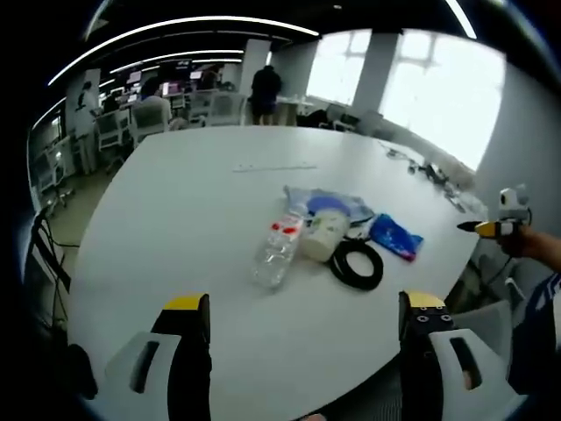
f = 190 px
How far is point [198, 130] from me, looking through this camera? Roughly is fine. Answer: About 33 inches
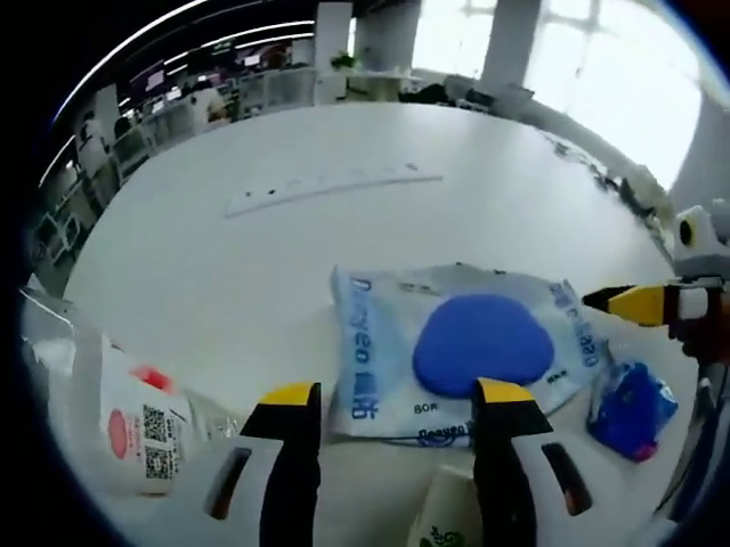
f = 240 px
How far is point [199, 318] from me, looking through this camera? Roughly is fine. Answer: About 6 inches
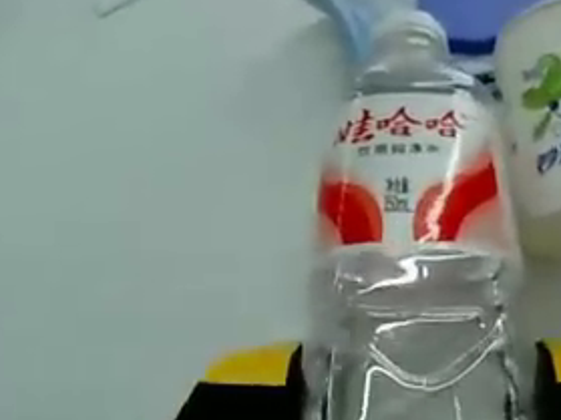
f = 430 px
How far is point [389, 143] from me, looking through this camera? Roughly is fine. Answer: About 4 inches
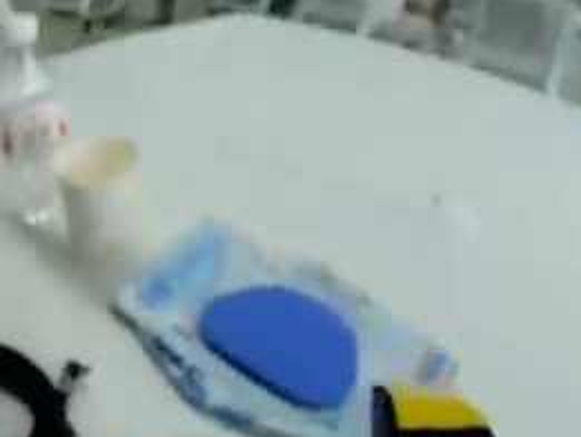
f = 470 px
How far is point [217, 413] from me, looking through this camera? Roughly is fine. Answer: About 10 inches
